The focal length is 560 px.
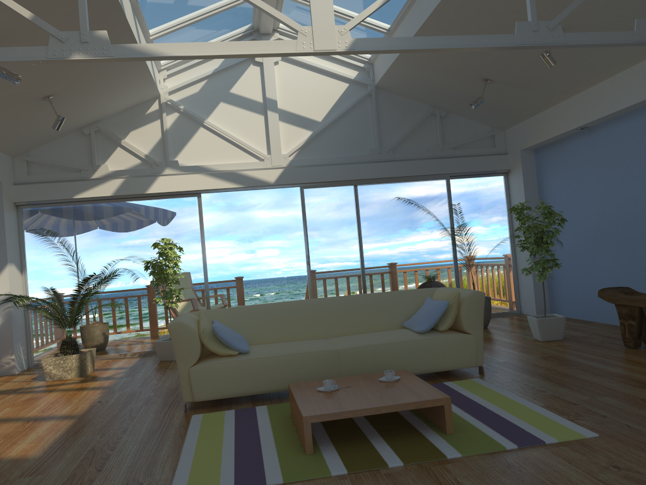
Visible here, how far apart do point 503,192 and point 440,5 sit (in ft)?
11.0

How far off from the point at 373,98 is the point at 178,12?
9.05ft

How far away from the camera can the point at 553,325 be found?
18.0 feet

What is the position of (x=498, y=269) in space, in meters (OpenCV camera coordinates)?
(2.43, 0.38, 7.75)

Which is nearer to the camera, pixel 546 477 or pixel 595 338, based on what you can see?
pixel 546 477

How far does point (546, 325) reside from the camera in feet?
18.0

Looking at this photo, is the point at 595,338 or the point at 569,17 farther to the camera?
the point at 595,338

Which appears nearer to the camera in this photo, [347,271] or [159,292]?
[159,292]

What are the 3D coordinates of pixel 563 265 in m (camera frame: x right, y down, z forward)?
(3.01, 0.29, 7.01)

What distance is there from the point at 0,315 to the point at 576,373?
19.6ft

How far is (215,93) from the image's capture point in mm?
7232

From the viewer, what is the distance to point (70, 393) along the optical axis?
16.5 ft

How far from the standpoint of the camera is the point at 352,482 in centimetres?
250

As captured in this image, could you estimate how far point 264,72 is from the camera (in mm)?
7279

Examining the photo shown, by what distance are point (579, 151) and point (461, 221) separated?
178 centimetres

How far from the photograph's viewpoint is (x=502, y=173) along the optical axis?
7.80m

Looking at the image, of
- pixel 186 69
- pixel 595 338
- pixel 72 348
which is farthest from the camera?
pixel 186 69

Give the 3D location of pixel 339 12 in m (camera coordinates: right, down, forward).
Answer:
(0.19, -2.65, 6.46)

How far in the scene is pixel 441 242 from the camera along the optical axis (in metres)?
7.59

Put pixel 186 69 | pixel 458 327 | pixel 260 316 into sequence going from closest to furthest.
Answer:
pixel 458 327, pixel 260 316, pixel 186 69

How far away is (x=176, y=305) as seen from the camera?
633cm

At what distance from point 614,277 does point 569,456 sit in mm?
4091

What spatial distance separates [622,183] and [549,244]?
1.18 m
